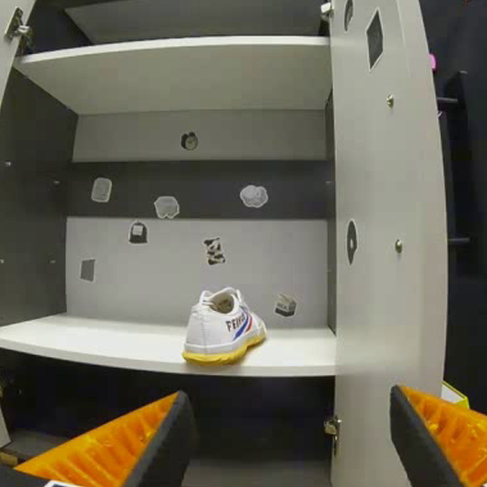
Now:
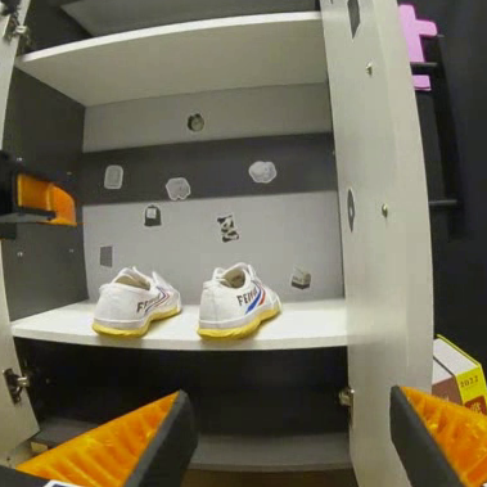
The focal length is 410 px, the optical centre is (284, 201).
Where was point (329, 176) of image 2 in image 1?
[324, 205]
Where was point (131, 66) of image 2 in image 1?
[131, 77]
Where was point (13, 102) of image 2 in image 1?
[7, 103]
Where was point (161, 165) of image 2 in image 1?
[151, 181]
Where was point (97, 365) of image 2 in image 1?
[74, 381]
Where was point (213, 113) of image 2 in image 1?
[208, 133]
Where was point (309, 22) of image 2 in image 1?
[315, 47]
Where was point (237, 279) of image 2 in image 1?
[224, 303]
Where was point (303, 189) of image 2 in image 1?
[294, 216]
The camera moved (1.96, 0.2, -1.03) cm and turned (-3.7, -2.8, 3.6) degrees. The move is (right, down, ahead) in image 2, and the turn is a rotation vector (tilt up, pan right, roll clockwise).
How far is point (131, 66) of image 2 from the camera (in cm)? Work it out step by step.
Same point in image 1: (131, 77)
Lens distortion: too large to triangulate
Estimated depth ≈ 62.0 cm
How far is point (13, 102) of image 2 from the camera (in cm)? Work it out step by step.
Same point in image 1: (7, 103)
Lens distortion: too large to triangulate
Estimated depth ≈ 52.9 cm
